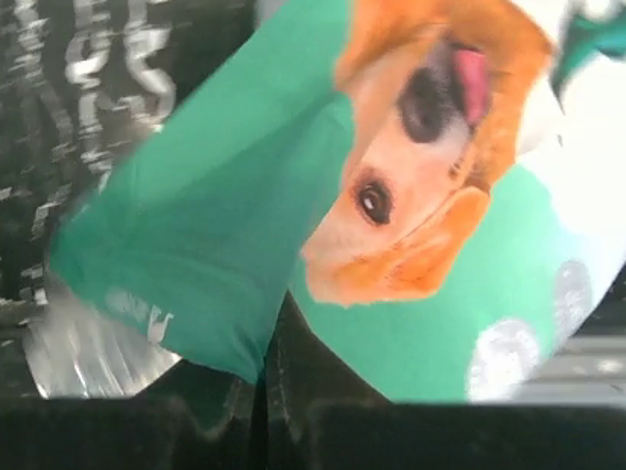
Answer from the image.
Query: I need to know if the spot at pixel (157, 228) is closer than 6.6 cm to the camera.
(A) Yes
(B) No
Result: B
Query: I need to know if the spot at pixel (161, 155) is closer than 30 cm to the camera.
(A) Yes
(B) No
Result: A
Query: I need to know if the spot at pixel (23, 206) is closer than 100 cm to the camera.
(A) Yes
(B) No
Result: A
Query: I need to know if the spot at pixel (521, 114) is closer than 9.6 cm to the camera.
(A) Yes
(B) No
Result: B
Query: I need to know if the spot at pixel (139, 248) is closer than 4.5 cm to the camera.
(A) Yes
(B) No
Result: B
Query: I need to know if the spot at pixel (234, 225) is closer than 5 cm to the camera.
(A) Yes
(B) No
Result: B
